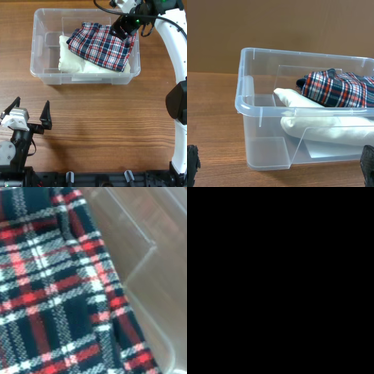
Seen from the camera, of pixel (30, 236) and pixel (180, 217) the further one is pixel (180, 217).
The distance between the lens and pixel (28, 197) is 17.8 cm.
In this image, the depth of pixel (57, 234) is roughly 18.4 cm.
